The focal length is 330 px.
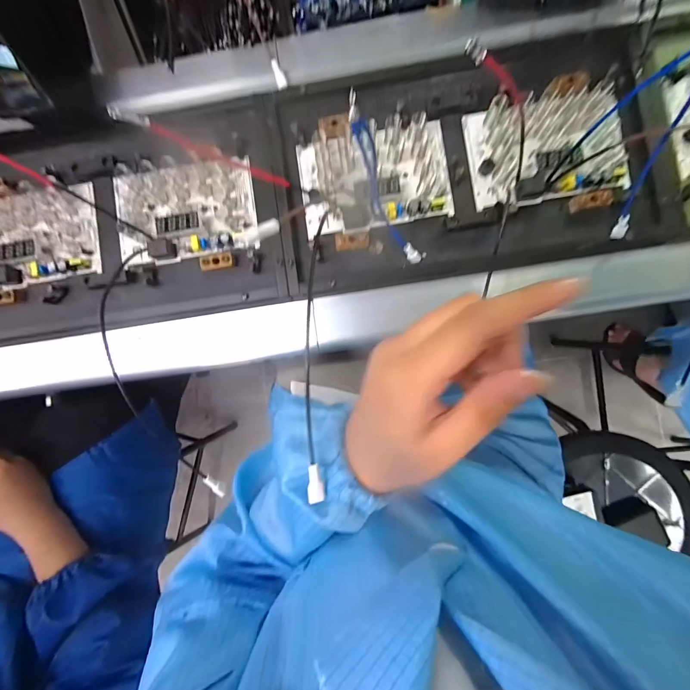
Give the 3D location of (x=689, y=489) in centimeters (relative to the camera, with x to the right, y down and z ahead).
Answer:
(61.6, 25.7, 59.5)

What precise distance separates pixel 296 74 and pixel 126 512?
2.073ft

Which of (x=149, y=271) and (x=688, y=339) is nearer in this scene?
(x=149, y=271)

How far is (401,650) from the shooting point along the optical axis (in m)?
0.145

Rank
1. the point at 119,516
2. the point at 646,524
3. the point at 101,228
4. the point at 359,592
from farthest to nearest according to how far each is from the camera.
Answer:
1. the point at 646,524
2. the point at 119,516
3. the point at 101,228
4. the point at 359,592

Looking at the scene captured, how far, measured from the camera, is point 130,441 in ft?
1.824

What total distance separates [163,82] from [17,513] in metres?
0.562

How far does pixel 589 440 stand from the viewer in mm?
616

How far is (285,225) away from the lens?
0.307 meters

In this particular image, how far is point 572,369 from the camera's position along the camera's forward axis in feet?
3.398

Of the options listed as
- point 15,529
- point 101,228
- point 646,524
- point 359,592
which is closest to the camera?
point 359,592

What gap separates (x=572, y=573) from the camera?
192mm

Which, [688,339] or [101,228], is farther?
[688,339]

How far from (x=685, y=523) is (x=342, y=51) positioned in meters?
0.887

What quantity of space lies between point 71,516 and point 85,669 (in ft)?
0.626

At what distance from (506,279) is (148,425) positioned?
616 mm

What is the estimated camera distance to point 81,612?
0.407 m

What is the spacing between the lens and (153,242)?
0.314 m

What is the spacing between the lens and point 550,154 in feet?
0.944

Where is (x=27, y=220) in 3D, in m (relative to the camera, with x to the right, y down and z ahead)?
(-0.316, -0.124, 0.332)

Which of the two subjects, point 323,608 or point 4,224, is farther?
point 4,224

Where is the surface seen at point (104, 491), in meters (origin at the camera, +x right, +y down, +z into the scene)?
(-0.367, 0.223, 0.508)

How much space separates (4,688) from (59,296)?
458mm
